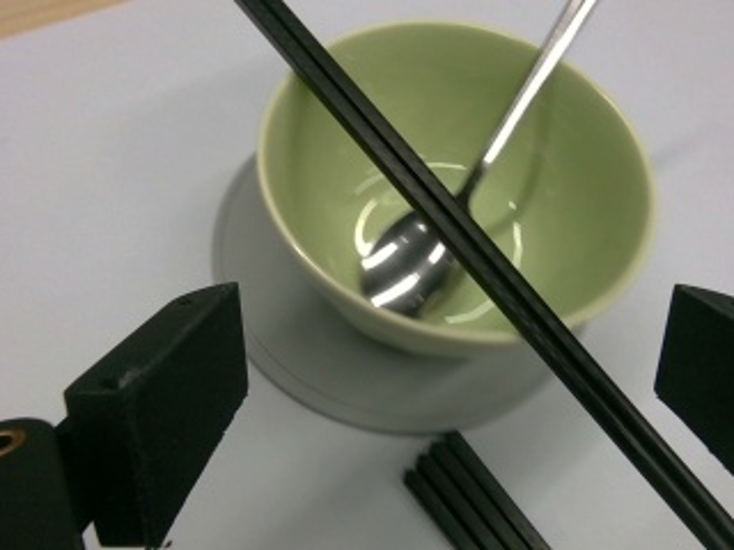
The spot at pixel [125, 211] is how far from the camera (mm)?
About 215 millimetres.
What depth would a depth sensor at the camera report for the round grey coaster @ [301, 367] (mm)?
About 182 millimetres.
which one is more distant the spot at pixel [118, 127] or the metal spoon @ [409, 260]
The spot at pixel [118, 127].
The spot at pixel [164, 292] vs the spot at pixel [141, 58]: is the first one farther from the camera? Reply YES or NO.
NO.
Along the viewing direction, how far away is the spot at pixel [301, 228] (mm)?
About 167 millimetres.
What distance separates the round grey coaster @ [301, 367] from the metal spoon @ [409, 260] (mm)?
About 55 millimetres.
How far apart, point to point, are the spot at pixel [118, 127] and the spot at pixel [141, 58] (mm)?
About 46 millimetres.
